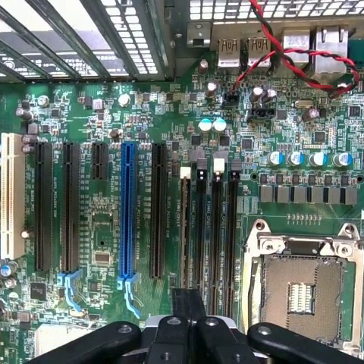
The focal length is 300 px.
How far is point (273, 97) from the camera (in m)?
0.19
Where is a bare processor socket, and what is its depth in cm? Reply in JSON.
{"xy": [304, 292], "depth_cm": 19.6}
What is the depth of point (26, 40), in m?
0.15
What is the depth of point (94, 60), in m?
0.17
